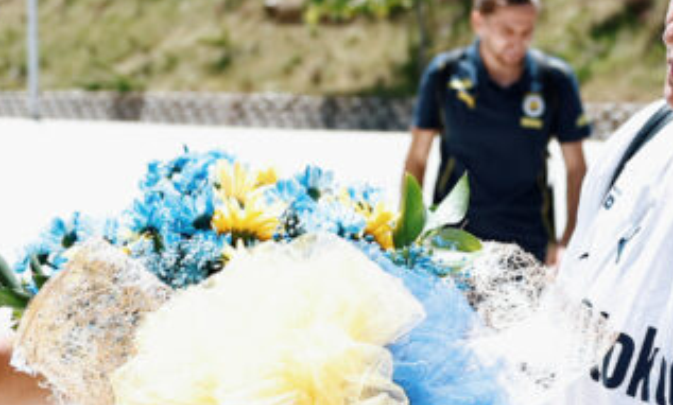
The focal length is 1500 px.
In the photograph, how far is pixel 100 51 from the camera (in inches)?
1472

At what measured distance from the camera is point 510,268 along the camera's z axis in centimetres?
209

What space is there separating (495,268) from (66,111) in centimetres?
3229

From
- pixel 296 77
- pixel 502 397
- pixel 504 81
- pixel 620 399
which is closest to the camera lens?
pixel 502 397

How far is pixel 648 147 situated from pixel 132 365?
3.44ft

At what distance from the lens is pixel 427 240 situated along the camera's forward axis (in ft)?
7.55

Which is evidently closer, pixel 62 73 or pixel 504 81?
pixel 504 81

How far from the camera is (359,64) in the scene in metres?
32.2

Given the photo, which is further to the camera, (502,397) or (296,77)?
(296,77)

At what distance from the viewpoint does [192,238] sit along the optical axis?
214 centimetres

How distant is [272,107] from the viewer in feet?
101

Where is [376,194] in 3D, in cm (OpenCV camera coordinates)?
(6, -1, 234)

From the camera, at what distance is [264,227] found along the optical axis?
2.19m

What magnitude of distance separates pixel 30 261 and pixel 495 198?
4207mm

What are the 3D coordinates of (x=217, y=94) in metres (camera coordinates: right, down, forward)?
(-2.55, -2.32, 32.11)

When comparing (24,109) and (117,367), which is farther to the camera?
(24,109)

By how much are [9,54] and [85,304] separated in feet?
121

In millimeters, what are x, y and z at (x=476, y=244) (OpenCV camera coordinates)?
(212, 65, 2302)

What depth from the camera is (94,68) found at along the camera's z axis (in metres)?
36.6

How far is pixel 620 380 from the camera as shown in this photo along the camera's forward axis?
2.31 metres

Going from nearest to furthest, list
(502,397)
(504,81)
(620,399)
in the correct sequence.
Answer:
(502,397)
(620,399)
(504,81)

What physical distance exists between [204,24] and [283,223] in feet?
115

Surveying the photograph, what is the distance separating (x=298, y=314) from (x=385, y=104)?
28.3 meters
